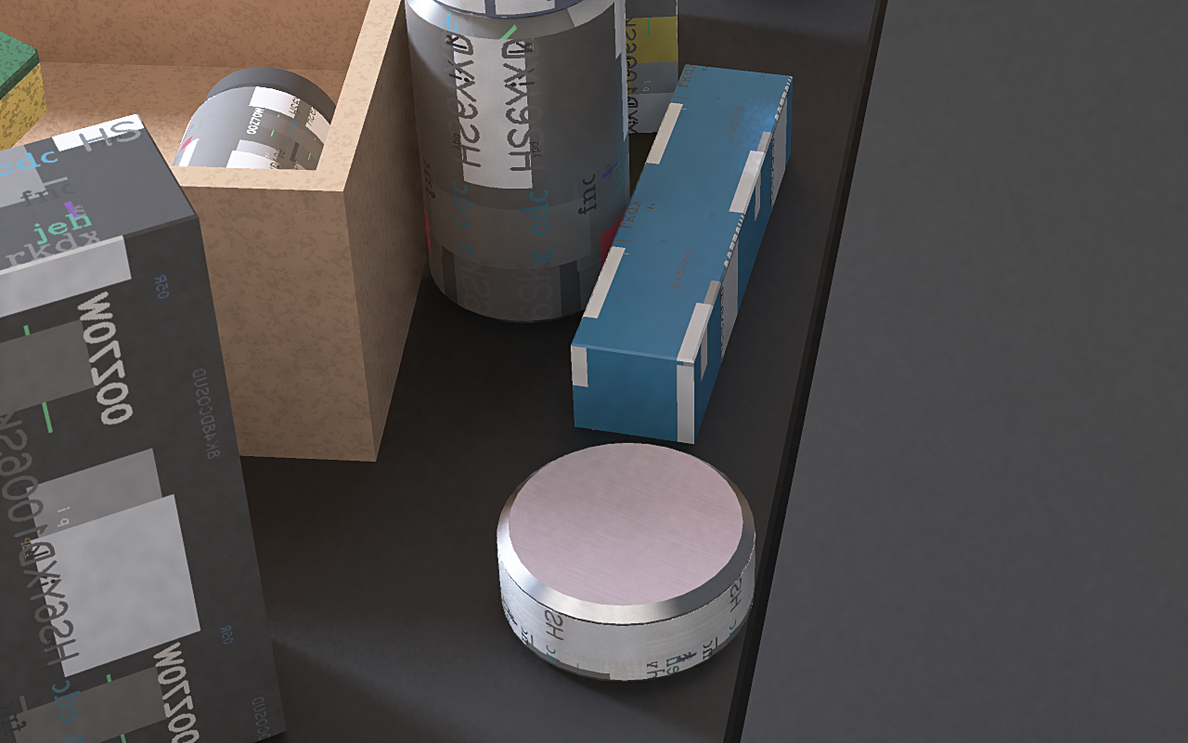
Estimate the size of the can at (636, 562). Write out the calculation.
True size ≈ 8.3 cm
Opposite edges: (498, 562), (754, 562)
Size in the image = 754 - 498 = 256 px
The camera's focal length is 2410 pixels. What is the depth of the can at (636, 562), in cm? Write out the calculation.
Depth = focal length · true size / size in the image = 2410 · 8.3 / 256 = 78.1 cm
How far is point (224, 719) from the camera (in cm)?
75.5
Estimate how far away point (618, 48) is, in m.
0.869
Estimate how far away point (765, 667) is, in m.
1.726
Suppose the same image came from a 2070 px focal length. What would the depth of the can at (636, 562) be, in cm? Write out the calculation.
Depth = focal length · true size / size in the image = 2070 · 8.3 / 256 = 67.1 cm
